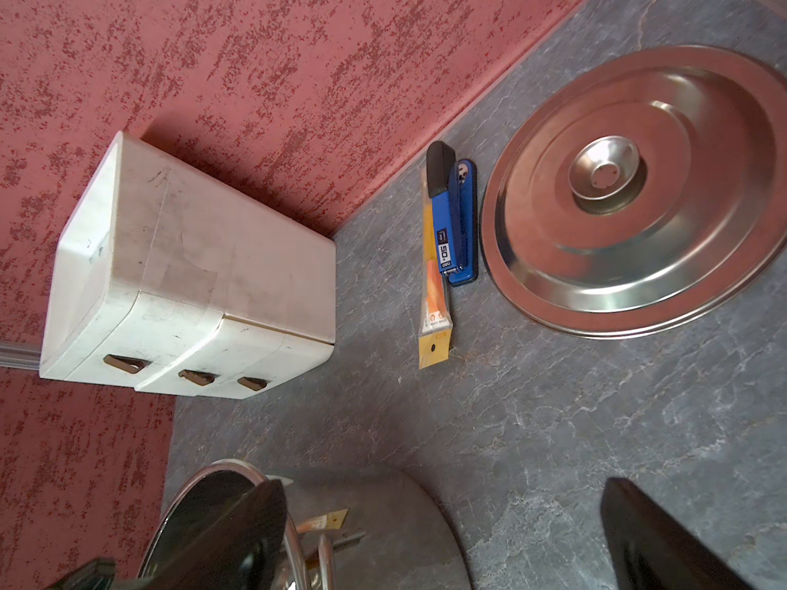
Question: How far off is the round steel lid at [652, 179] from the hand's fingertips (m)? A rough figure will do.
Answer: 0.30

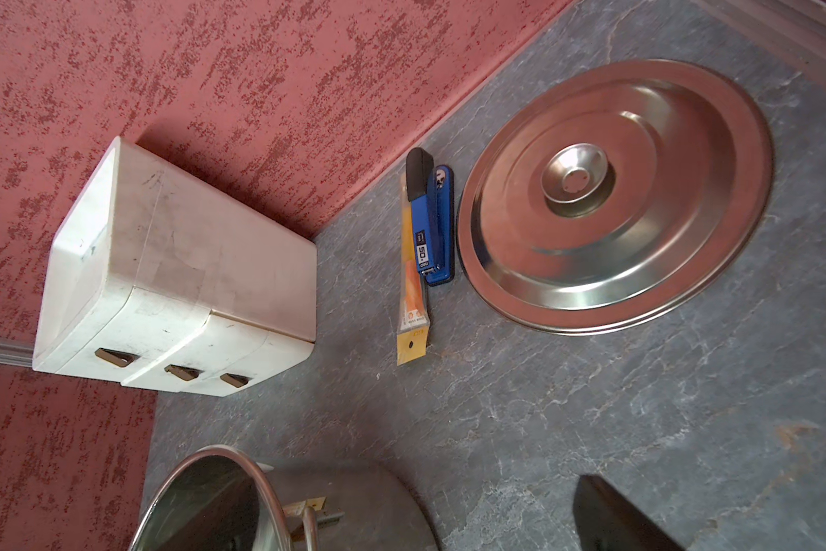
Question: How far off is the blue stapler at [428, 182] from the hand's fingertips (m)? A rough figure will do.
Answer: 0.36

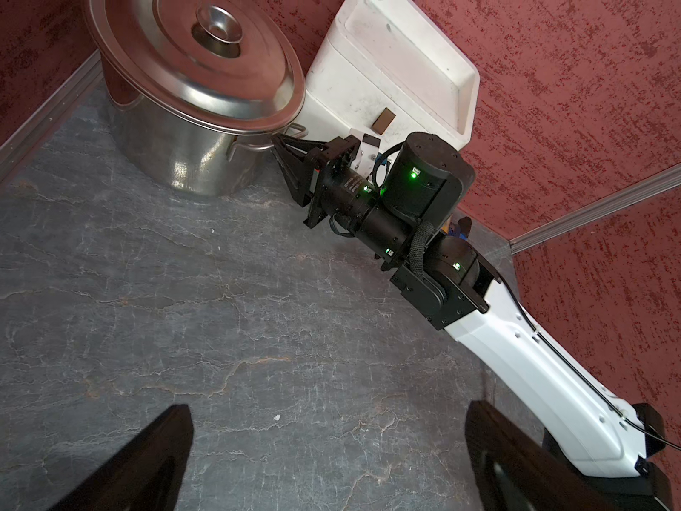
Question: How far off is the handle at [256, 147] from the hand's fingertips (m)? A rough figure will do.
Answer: 0.37

